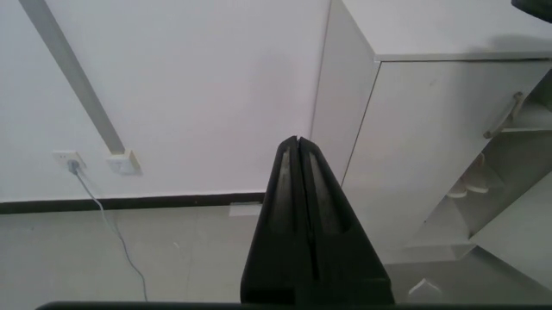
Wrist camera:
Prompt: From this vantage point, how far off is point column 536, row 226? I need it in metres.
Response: 0.725 m.

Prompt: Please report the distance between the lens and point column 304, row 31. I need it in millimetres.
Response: Point column 304, row 31 sits about 621 mm away.

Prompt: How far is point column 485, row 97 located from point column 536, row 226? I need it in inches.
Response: The distance is about 21.1 in.

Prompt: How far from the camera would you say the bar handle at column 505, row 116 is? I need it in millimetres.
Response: About 458 mm from the camera.

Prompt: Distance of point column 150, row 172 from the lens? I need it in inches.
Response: Its depth is about 37.0 in.

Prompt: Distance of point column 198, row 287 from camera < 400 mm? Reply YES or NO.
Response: NO

